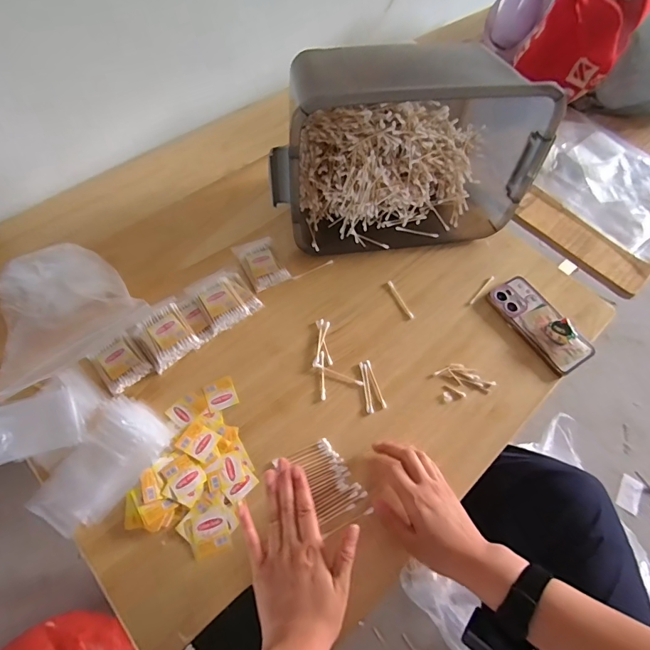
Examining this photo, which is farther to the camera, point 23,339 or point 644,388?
point 644,388

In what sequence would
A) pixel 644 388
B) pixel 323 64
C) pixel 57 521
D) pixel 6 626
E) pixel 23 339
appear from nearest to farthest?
1. pixel 57 521
2. pixel 23 339
3. pixel 323 64
4. pixel 6 626
5. pixel 644 388

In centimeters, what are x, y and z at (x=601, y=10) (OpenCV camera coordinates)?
(49.0, -55.8, 73.0)

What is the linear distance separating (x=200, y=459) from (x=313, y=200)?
41.8 centimetres

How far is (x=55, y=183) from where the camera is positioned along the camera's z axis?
2.380ft

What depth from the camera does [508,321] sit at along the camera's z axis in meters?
0.639

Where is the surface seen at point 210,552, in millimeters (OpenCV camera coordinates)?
(-130, 257, 465)

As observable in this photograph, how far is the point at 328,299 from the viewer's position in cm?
63.5

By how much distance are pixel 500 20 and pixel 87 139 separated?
1059 mm

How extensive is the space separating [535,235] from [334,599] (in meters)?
0.681

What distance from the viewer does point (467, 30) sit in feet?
3.546

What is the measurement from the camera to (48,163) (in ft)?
2.317

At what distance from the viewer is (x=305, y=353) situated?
1.934 ft

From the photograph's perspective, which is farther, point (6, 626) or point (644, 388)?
point (644, 388)

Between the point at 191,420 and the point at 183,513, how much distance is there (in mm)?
109

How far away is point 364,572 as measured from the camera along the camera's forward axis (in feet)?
1.567

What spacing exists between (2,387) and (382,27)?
117.3 centimetres

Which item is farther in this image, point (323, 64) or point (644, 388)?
point (644, 388)

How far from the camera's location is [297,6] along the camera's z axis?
1.099 m

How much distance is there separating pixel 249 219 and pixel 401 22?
0.788 m

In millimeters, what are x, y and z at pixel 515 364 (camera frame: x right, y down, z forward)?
(282, 59, 611)

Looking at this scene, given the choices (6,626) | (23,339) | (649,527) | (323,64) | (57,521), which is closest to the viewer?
(57,521)

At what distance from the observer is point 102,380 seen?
21.38 inches
